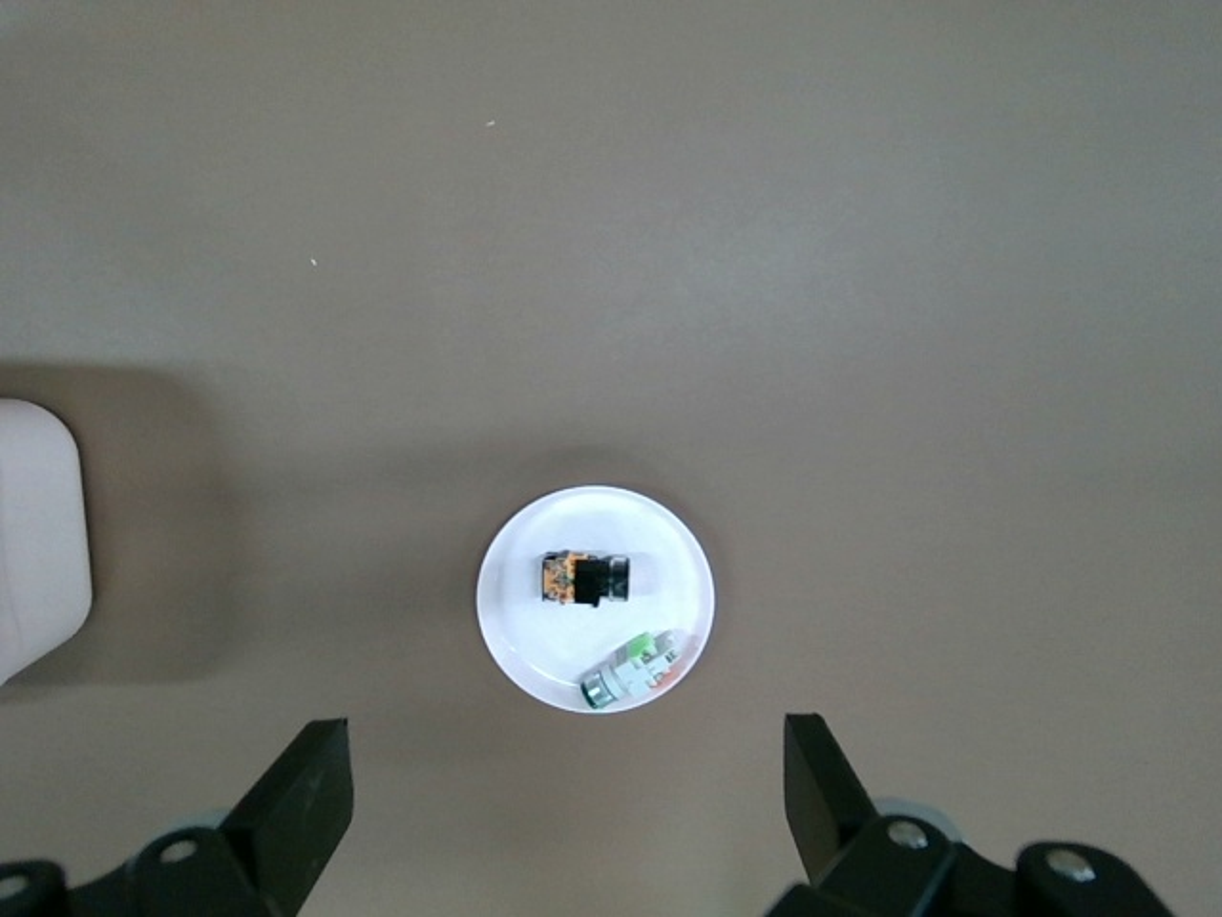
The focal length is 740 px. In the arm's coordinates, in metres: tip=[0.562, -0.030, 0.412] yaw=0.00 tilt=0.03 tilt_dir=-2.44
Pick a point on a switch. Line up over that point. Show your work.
Switch: pixel (589, 577)
Spot straight below the gripper: (608, 465)
Offset right in the picture ≈ -0.015 m
Offset up in the picture ≈ -0.081 m
Picture right, in the arm's axes = (cos(yaw), sin(yaw)) = (cos(0.00), sin(0.00)) = (1.000, 0.000)
Picture up, in the arm's axes = (-sin(yaw), cos(yaw)) = (0.000, 1.000)
Move = offset right · picture right + offset up · picture up = -0.015 · (1.000, 0.000) + (-0.081) · (0.000, 1.000) = (-0.015, -0.081) m
New position = tip + move = (0.562, -0.030) + (-0.015, -0.081) = (0.547, -0.111) m
Length of the move = √((-0.015)² + (-0.081)²) = 0.082 m
Lined up to begin with (within 0.02 m)? 0.082 ≥ 0.02, so no
